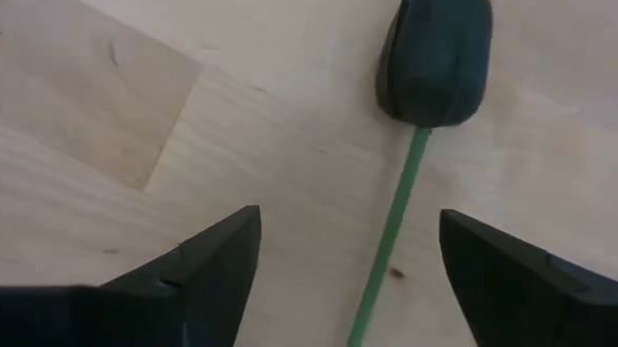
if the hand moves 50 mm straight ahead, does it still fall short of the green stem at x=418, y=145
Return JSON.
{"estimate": false}
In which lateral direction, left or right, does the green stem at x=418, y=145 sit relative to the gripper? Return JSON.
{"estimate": "right"}
